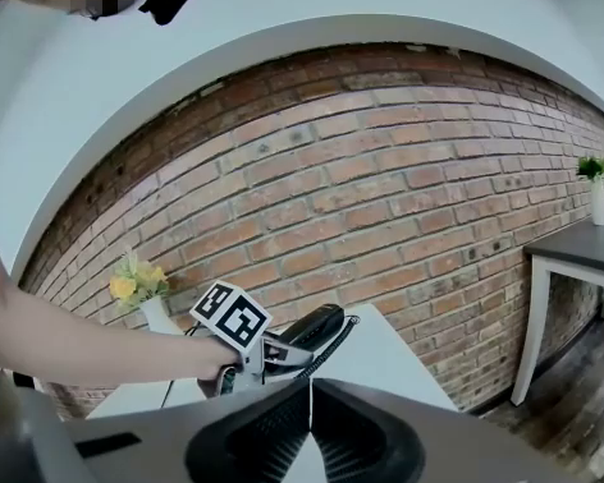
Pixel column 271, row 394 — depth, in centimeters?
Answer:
about 7.6 cm
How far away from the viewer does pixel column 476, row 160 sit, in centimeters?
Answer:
about 41.5 cm
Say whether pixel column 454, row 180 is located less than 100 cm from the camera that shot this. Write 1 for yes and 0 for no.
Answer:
1
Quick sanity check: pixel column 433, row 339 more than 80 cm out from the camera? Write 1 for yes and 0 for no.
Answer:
0
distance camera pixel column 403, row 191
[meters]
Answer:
about 0.436 m
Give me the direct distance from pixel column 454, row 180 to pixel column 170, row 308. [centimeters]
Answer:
about 86.1 cm
